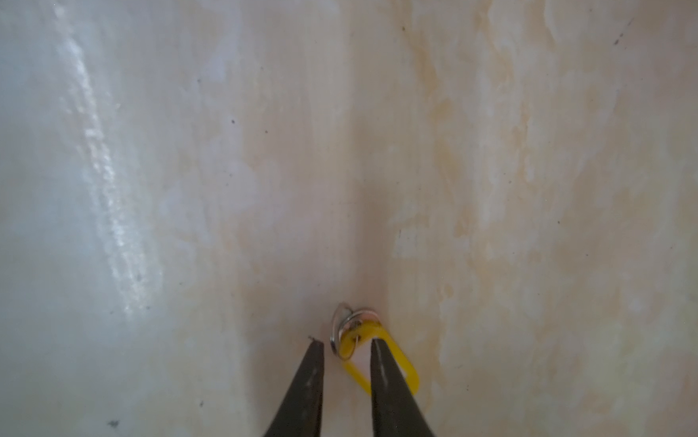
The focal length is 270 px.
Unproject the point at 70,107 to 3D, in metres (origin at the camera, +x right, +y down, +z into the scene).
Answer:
(-0.073, -0.027, 0.067)

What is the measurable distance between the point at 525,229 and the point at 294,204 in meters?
0.111

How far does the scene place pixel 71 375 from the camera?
0.084 meters

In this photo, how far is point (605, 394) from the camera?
0.625 ft

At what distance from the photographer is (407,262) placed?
11.3cm

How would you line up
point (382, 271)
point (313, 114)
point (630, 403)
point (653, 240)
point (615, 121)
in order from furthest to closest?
point (630, 403) > point (653, 240) > point (615, 121) > point (382, 271) > point (313, 114)

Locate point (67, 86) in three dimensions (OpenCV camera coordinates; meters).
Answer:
(-0.073, -0.032, 0.066)

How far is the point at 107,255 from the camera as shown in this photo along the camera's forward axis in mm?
79

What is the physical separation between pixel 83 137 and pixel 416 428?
0.354ft

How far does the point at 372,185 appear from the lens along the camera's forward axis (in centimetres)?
9.9

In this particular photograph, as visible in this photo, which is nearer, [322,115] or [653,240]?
[322,115]

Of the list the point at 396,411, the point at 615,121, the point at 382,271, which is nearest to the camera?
the point at 396,411

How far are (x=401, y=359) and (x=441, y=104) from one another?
0.102 m

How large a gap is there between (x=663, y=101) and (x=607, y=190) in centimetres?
5.3

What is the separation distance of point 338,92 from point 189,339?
0.093 m

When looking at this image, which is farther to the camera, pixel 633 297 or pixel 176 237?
pixel 633 297

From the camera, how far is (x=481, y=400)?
5.90 inches

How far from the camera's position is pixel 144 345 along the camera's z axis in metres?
0.089

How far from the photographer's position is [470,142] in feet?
0.354

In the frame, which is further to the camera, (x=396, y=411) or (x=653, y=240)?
(x=653, y=240)

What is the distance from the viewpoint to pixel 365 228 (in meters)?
0.103

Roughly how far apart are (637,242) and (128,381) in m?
0.258

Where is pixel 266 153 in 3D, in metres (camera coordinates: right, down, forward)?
(-0.027, -0.020, 0.085)
